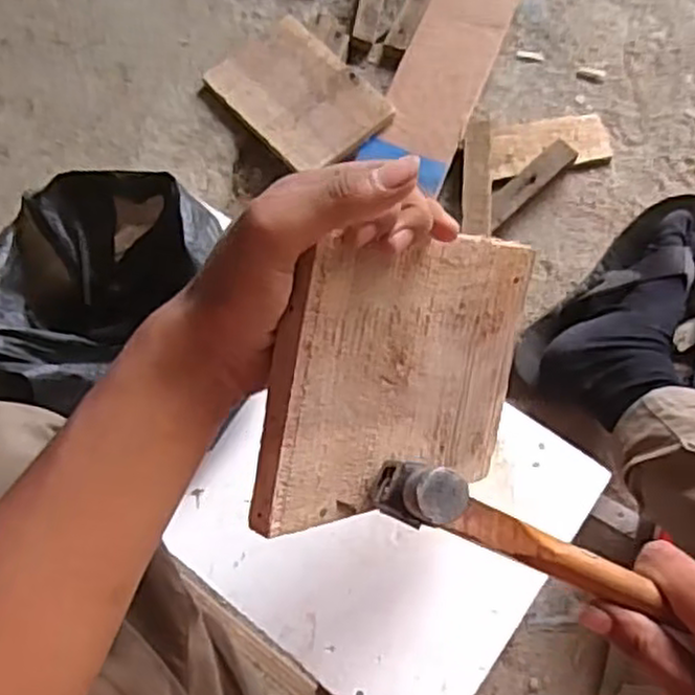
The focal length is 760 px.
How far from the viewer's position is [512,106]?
967 millimetres

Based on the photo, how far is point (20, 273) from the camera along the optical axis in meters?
0.540

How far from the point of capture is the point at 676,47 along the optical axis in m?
0.986

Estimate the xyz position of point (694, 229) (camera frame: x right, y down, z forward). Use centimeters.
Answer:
(35.9, -12.2, 79.9)

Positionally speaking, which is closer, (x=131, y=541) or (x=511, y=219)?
(x=131, y=541)

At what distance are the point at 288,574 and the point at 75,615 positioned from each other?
0.222 m

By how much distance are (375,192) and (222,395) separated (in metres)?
0.106

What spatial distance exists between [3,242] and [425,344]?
32.7cm

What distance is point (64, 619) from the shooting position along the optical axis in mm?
281

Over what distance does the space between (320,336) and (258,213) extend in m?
0.063

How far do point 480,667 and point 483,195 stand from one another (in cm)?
54.4

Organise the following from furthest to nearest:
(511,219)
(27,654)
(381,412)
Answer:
(511,219), (381,412), (27,654)

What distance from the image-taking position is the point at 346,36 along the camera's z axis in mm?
993

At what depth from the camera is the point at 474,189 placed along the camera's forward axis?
2.846 feet

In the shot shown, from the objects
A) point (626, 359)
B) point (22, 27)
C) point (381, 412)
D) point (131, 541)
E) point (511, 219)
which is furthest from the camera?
point (22, 27)

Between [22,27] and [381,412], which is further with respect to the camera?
[22,27]

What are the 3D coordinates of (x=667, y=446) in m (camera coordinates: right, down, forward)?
(0.273, 0.085, 0.656)

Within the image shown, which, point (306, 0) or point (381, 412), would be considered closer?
point (381, 412)

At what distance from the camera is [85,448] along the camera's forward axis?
0.292 m

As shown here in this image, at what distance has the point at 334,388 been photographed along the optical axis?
13.23 inches

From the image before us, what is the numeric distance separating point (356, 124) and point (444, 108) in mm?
116

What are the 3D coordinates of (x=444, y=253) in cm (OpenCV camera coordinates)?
(4.8, -4.7, 38.1)

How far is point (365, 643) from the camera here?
1.561 feet
